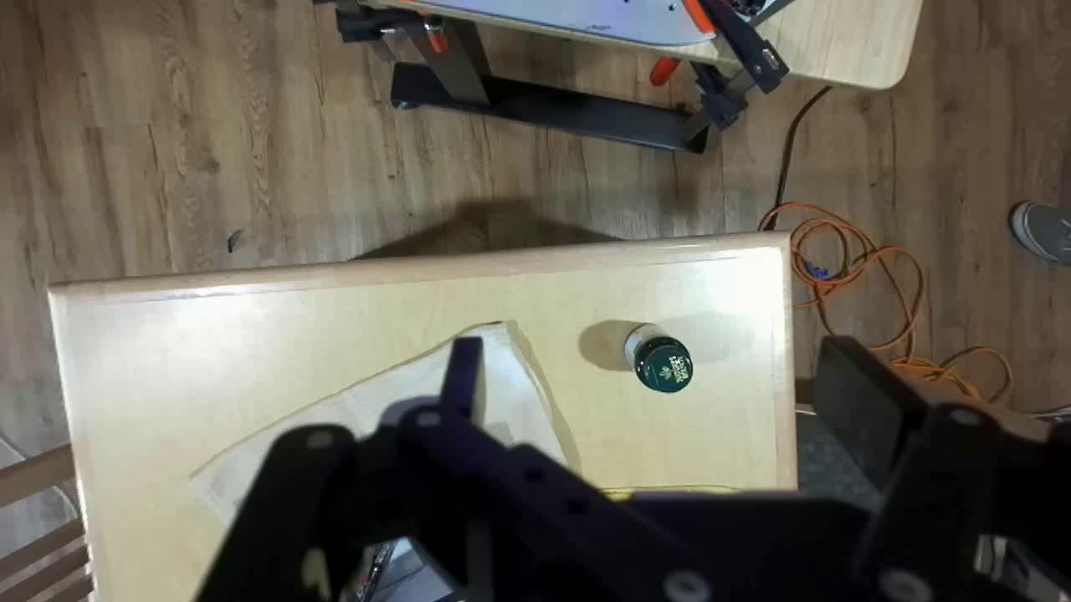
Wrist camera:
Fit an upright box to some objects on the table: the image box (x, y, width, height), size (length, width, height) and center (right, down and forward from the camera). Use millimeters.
green-lidded spice jar: [624, 324, 70, 69], [53, 46, 76], [114, 53, 581] mm

